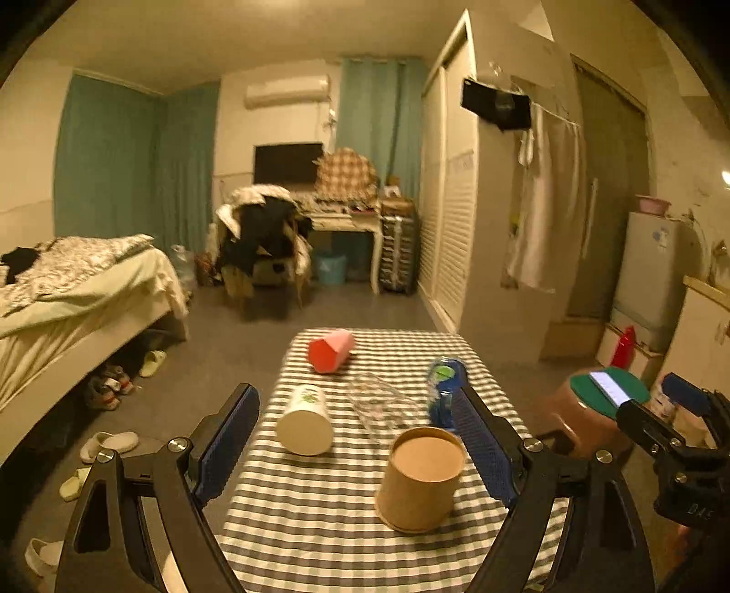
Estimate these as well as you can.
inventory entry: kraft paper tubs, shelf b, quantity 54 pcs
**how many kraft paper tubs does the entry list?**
54 pcs

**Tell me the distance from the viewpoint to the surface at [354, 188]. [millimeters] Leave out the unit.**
2455

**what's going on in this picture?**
it's a lived-in room with a bed, a cluttered desk and a fridge, and in front there's a table with a checked cloth holding some cups and other small items, with gripper arms reaching in.

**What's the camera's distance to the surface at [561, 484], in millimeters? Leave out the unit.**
53

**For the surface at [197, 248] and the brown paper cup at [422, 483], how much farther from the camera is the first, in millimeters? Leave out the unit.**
2755

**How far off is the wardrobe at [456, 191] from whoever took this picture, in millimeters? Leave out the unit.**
1610

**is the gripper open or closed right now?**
it's open, with the jaws spread wide apart.

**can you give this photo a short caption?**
robot grippers over a checked tablecloth in a small, cluttered bedroom.

